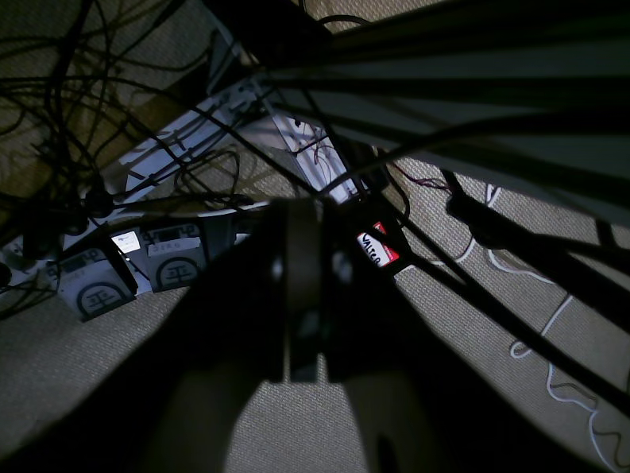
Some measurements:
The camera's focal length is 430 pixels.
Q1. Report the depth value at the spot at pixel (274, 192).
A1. Estimated at 68.5 centimetres.

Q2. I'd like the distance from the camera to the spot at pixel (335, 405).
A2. Maybe 89.9 centimetres.

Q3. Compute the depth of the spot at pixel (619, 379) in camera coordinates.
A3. I'd say 110.0 centimetres.

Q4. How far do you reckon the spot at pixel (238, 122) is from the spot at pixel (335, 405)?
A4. Approximately 61.0 centimetres.

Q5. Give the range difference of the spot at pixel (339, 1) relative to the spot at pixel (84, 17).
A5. Around 15.4 centimetres deeper.

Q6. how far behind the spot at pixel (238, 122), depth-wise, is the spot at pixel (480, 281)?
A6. The gap is 28.7 centimetres.

